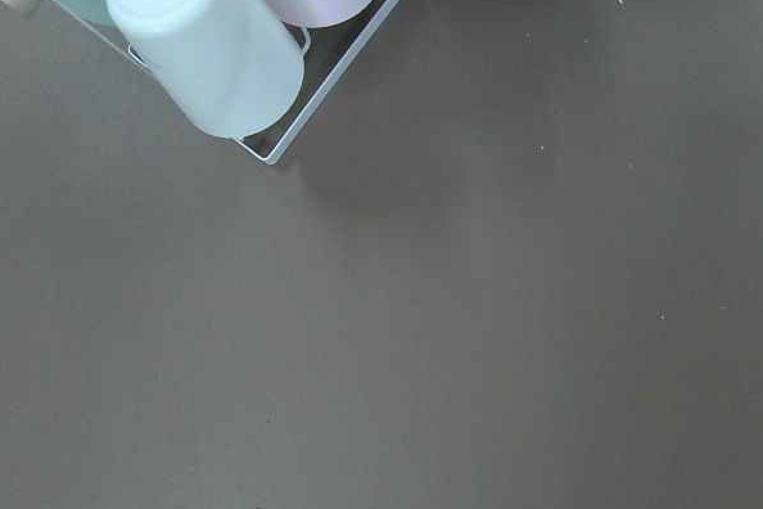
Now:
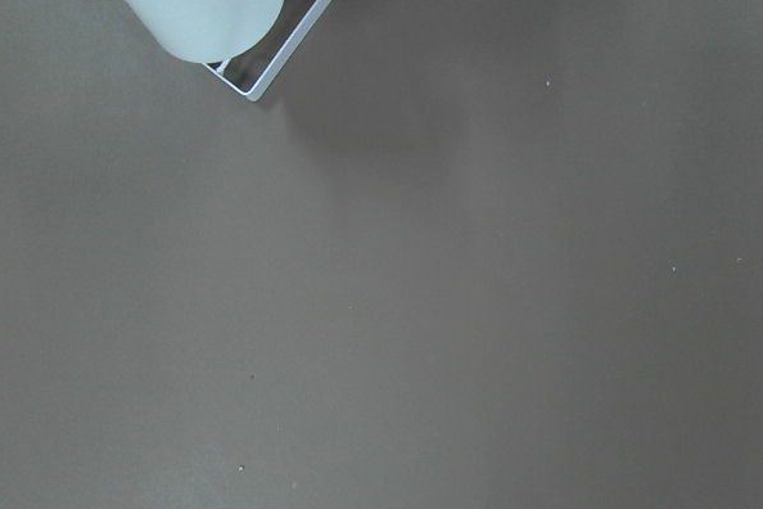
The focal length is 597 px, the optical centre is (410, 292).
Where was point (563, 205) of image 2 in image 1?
[558, 258]
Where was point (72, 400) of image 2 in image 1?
[97, 445]
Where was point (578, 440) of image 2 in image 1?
[578, 479]
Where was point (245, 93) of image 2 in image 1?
[264, 158]
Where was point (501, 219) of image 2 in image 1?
[501, 271]
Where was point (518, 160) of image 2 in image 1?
[515, 217]
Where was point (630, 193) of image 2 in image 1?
[619, 247]
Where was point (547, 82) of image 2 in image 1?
[541, 146]
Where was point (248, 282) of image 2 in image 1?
[265, 331]
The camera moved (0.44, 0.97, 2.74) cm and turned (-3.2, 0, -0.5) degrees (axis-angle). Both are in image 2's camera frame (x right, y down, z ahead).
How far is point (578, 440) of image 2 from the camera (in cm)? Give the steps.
In image 1: (578, 479)
Lens distortion: small
Corrected for the turn = (578, 479) rotated by (3.2, 0, 0.5) degrees = (574, 444)
Parallax in x = 574 - 578 = -4 px, too small to triangulate
Depth ≈ 37.9 cm
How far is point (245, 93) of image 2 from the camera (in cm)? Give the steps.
In image 1: (264, 158)
Lens distortion: small
Corrected for the turn = (264, 158) rotated by (3.2, 0, 0.5) degrees = (263, 121)
Parallax in y = 121 - 93 = 28 px
Pixels from centre = 121 - 292 = -171 px
Depth = (focal length × move down - pixels from centre × move ahead) / parallax = (597 × 0.97 - (-171) × 2.74) / 28 = (579.09 - (-468.54)) / 28 = 1047.63 / 28 = 37.4 cm
